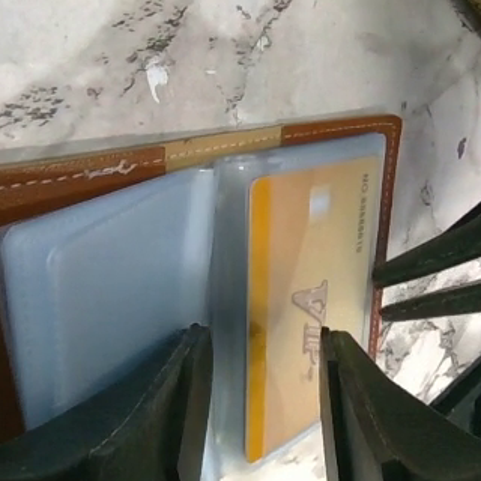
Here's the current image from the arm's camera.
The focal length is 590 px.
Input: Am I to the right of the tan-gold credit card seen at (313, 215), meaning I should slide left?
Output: no
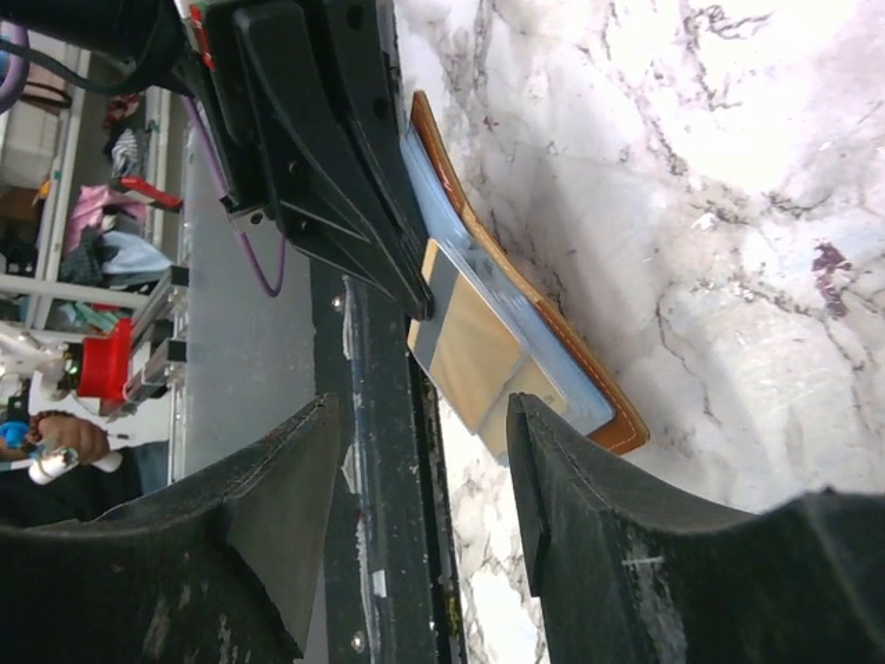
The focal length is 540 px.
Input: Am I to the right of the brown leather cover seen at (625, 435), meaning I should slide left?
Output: no
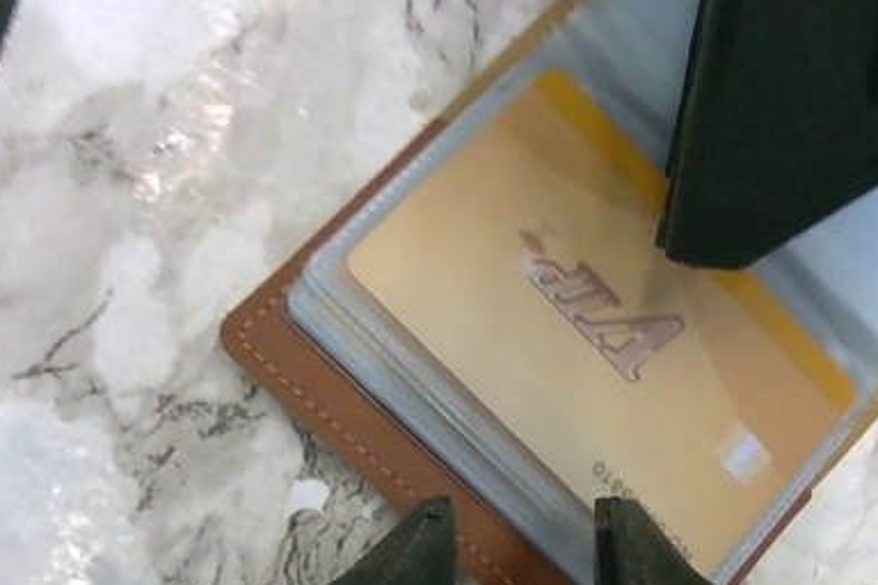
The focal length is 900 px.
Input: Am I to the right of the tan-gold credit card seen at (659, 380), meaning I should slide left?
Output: no
